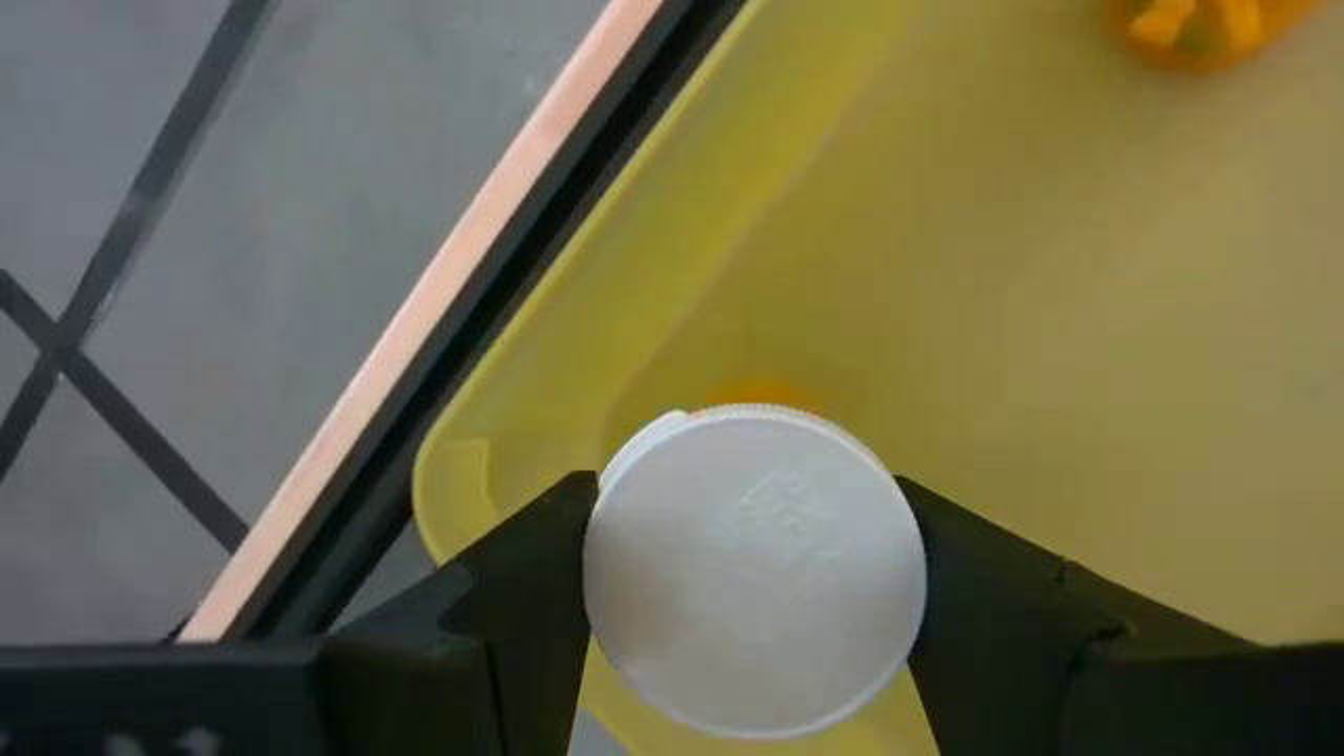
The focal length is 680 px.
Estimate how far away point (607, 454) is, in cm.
20.0
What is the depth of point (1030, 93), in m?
0.162
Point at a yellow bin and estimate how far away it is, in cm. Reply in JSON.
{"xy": [1009, 316], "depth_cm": 16.8}
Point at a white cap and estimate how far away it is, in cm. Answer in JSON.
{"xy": [750, 572], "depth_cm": 8.6}
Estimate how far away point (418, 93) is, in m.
1.047
